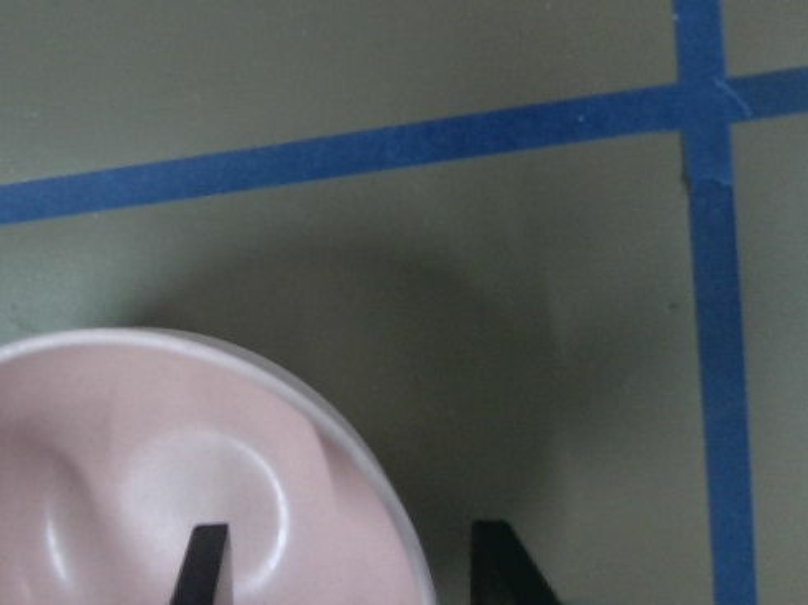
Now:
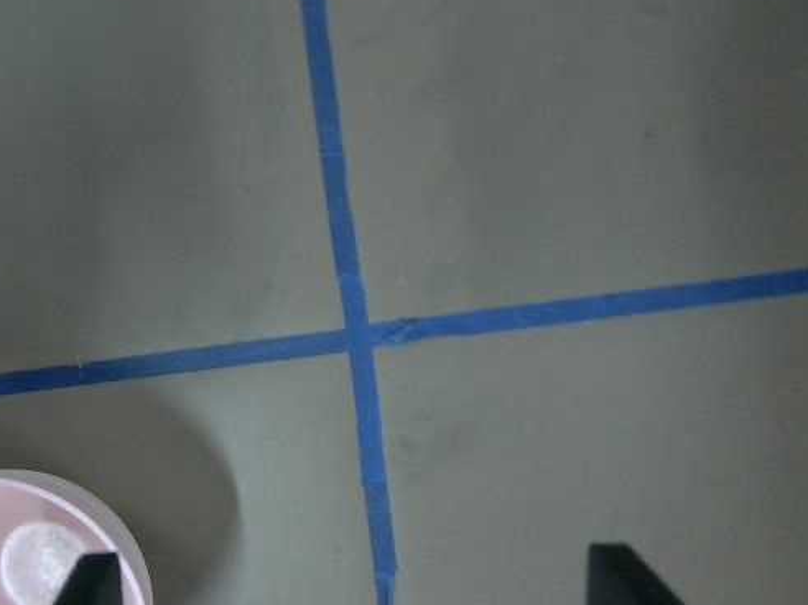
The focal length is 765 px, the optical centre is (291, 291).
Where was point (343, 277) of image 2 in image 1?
out of view
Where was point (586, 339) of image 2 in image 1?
[99, 242]
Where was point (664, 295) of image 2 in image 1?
[213, 168]
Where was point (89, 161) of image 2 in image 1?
out of view
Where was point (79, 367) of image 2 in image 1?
out of view
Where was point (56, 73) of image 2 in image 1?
out of view
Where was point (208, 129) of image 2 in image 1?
out of view
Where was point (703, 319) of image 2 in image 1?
[277, 209]
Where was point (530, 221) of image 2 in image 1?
[1, 48]
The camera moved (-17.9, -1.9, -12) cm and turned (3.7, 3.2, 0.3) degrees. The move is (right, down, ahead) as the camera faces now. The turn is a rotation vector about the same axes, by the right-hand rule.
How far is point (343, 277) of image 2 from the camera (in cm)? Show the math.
Match in image 1: out of view, so can't triangulate
Depth by eye ≈ 31.6 cm
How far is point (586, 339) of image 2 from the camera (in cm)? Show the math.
Match in image 1: (99, 242)
Lens distortion: small
With the camera's turn undone = (99, 242) rotated by (-3.7, -3.2, -0.3) degrees = (53, 292)
Shift in x = 53 − 586 = -533 px
Pixels from centre = 53 − 291 = -238 px
Depth = (focal length × move right − pixels from centre × move ahead) / shift = (765 × (-17.9) − (-238) × (-12)) / (-533) = (-13693.5 − 2856) / (-533) = -16549.5 / (-533) = 31.0 cm
